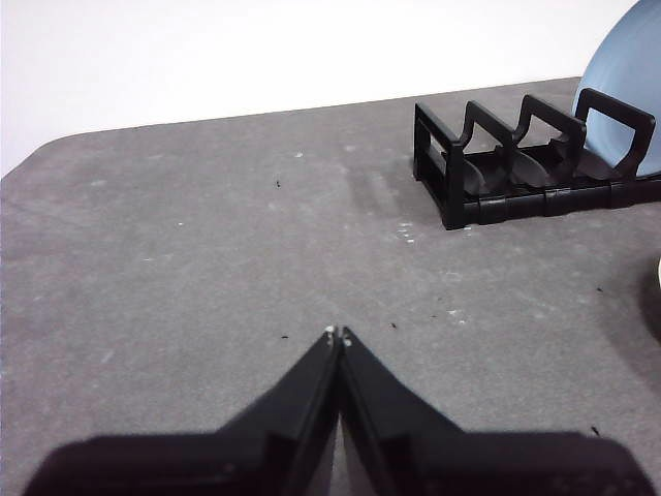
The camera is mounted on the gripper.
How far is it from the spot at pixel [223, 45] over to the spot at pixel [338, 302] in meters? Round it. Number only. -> 0.51
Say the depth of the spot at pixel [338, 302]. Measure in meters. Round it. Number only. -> 0.33
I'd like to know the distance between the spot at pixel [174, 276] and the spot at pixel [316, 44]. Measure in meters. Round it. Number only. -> 0.47
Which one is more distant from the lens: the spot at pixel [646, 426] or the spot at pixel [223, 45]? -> spot at pixel [223, 45]
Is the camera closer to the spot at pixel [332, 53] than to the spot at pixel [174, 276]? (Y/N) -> N
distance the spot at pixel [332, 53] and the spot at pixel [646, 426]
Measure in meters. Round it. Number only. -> 0.63
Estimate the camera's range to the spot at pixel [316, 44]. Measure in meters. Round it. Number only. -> 0.70
